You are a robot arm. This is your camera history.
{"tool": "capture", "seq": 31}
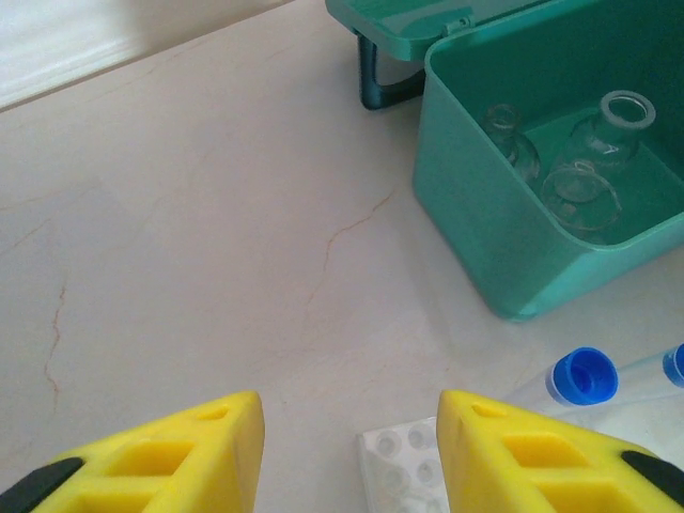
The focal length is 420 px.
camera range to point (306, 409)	28 cm
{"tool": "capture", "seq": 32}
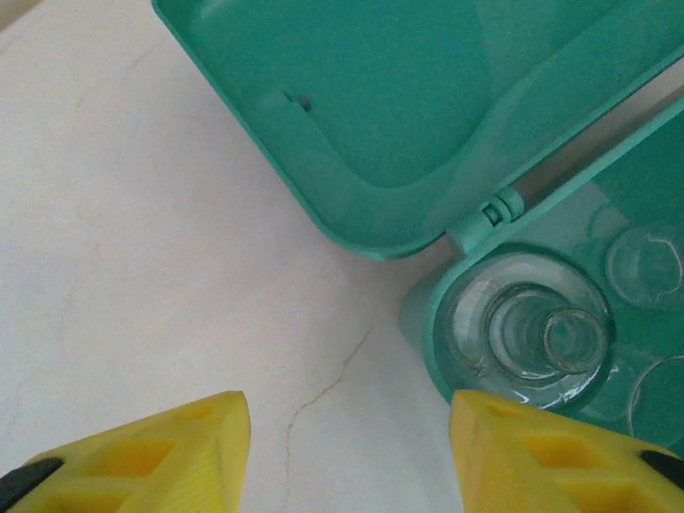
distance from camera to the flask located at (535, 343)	15 cm
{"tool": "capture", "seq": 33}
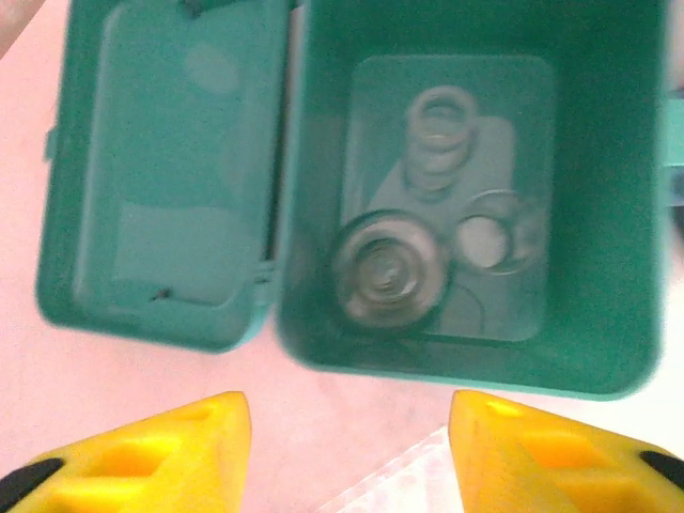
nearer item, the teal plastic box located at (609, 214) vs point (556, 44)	The teal plastic box located at (609, 214)
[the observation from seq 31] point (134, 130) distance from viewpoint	39 cm
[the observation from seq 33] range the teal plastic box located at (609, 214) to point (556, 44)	12 cm
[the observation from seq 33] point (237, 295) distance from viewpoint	22 cm
